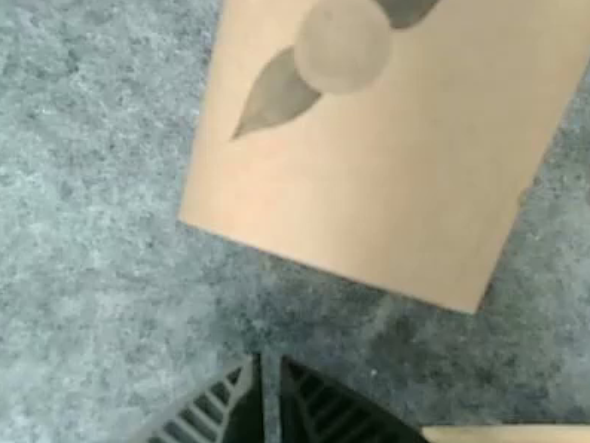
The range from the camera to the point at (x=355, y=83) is 76 mm.
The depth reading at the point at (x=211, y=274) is 123 mm.
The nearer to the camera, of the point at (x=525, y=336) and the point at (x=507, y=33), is the point at (x=507, y=33).
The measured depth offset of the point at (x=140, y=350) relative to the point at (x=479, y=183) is 44 mm.
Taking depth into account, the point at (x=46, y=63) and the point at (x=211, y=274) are 48 mm apart.
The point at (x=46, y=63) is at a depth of 126 mm.
